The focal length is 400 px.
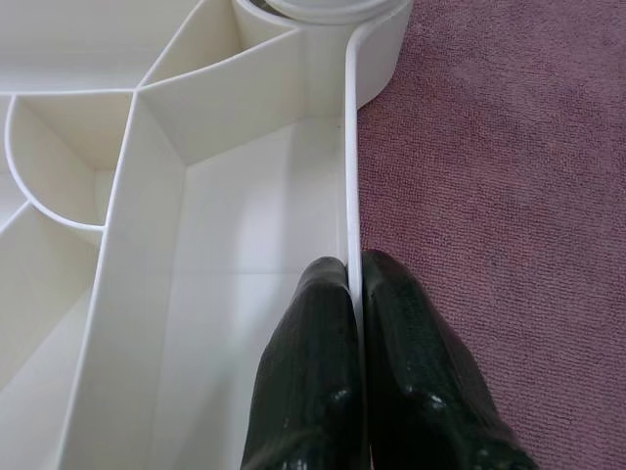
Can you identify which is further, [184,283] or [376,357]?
[184,283]

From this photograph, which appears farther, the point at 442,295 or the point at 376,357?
the point at 442,295

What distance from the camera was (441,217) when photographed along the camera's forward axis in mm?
151

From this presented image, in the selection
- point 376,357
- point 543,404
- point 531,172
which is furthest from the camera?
point 531,172

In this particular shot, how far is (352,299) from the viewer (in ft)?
0.254

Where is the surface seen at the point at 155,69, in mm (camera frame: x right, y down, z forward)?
(-59, -59, 143)

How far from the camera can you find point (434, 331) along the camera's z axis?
0.208 ft

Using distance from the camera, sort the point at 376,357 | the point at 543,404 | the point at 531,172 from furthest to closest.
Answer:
1. the point at 531,172
2. the point at 543,404
3. the point at 376,357

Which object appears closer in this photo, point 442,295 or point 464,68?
point 442,295

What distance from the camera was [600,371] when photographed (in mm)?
125

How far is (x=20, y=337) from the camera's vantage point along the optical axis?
0.439 ft

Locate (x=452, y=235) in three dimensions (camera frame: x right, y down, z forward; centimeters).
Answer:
(5.0, 0.1, 14.7)

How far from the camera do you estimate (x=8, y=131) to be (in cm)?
13.4

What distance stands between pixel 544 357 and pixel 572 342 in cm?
1.1

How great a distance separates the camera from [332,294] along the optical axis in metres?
0.070

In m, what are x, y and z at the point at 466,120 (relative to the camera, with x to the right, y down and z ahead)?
(0.062, -0.047, 0.168)

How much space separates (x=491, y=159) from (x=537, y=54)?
0.063m

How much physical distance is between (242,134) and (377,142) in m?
0.056

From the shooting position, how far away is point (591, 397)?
12.3 centimetres

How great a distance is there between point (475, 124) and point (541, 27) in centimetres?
6.6

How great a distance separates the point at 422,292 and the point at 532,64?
0.515 feet

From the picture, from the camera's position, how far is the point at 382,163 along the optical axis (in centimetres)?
16.4

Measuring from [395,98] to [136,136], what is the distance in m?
0.108
